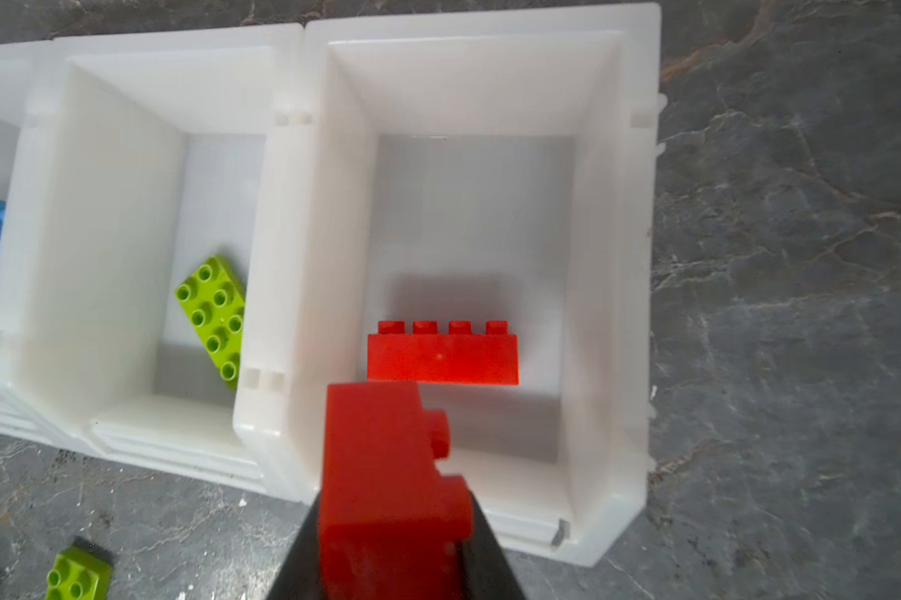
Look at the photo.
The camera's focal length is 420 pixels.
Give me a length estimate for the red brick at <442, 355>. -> about 6.2 cm
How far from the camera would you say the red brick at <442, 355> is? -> about 17.5 cm
